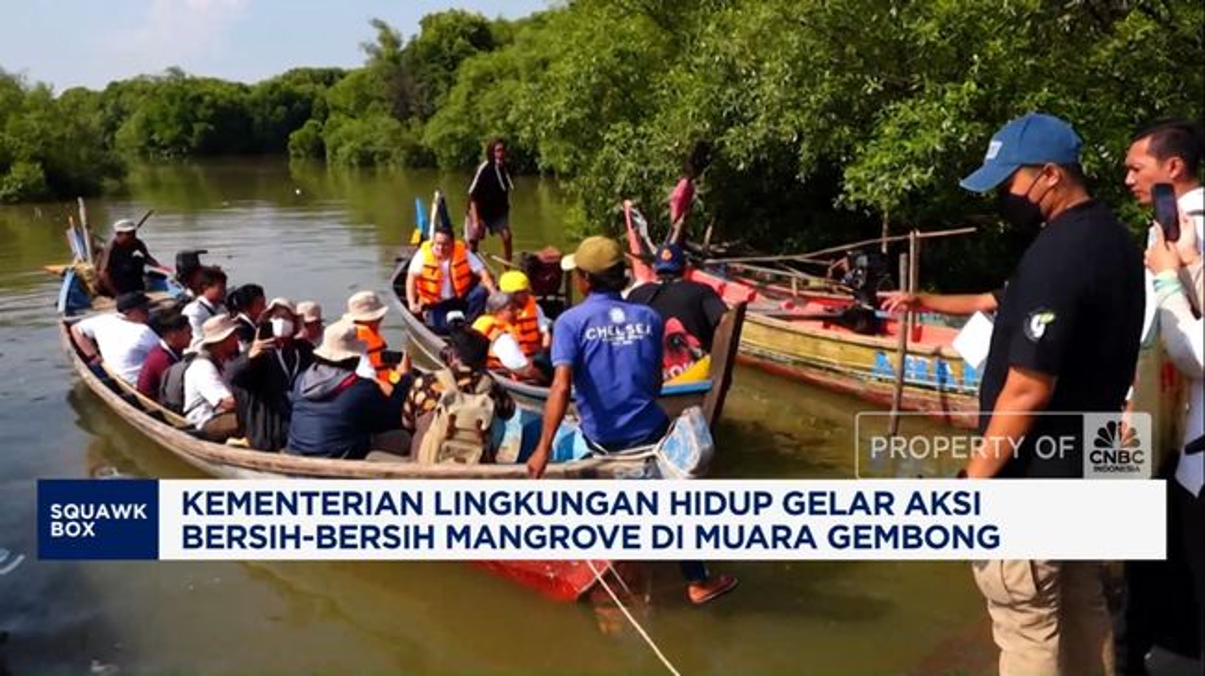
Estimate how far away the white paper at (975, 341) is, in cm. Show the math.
Endpoints: (985, 313), (969, 366)
Real span: about 20.3 cm
Span in pixels = sqrt((985 - 969)^2 + (366 - 313)^2) = 55 px
Focal length: about 980 px
Depth = focal length * real span / span in pixels = 980 * 20.3 / 55 = 361.7 cm
